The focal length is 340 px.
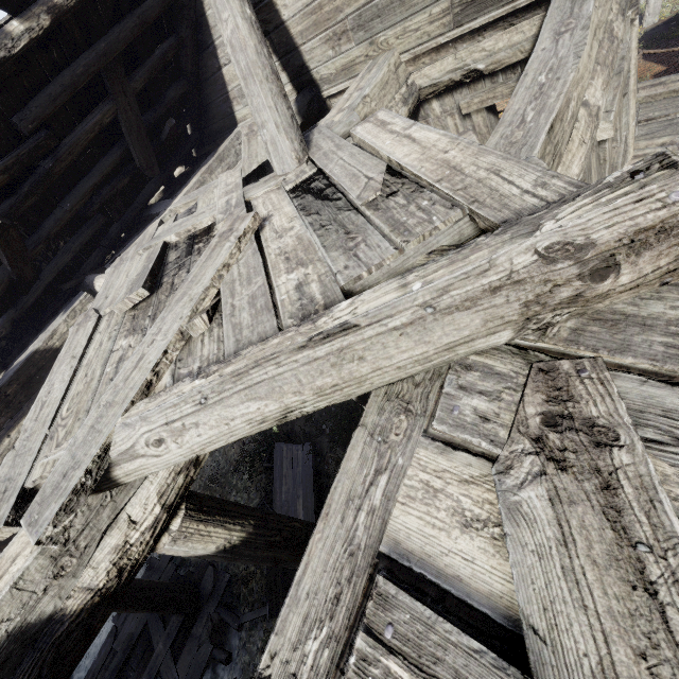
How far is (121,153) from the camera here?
6152mm

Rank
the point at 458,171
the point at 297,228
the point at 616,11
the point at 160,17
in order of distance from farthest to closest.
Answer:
the point at 160,17 → the point at 616,11 → the point at 297,228 → the point at 458,171

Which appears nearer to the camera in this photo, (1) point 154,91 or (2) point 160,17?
(2) point 160,17

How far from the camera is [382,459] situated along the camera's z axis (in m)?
1.45

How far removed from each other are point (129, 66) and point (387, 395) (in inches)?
286

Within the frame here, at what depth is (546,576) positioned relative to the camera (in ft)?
3.30

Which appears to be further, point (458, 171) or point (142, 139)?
point (142, 139)

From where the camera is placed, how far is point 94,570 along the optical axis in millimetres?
2643

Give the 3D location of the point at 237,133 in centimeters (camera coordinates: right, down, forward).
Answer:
(-223, -450, 740)

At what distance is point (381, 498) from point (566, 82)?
317 cm

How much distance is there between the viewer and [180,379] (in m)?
2.10

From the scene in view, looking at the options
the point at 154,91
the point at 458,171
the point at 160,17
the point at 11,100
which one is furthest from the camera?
the point at 154,91

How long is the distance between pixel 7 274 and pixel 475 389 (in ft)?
23.0

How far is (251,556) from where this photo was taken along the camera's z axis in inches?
148

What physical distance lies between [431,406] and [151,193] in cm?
844

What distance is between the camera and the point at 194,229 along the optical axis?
4.05 m

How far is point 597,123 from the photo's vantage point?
9.78 feet

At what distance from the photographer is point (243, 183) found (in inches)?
174

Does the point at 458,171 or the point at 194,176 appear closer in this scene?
the point at 458,171

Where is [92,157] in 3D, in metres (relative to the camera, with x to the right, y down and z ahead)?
(-4.25, -3.14, 5.85)

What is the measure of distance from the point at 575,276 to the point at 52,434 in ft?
10.7

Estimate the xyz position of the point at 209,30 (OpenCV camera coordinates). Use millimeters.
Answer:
(-2312, -5501, 6039)

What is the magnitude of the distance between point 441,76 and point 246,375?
18.2 ft
